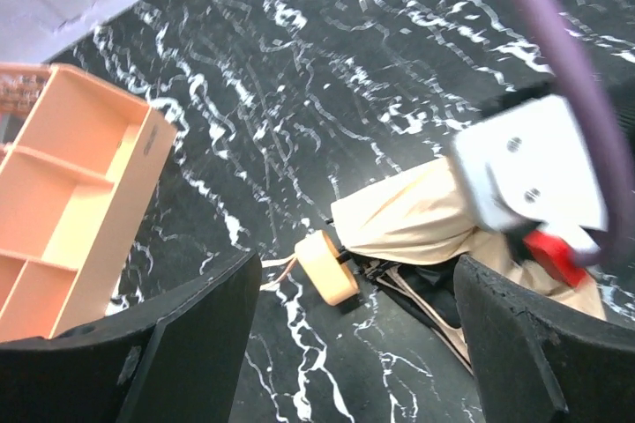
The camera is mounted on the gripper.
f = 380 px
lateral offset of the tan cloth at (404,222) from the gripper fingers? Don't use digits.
right: thirty-one millimetres
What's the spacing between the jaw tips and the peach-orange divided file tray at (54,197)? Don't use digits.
three hundred thirty-one millimetres
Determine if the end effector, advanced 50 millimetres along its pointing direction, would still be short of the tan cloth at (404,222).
yes
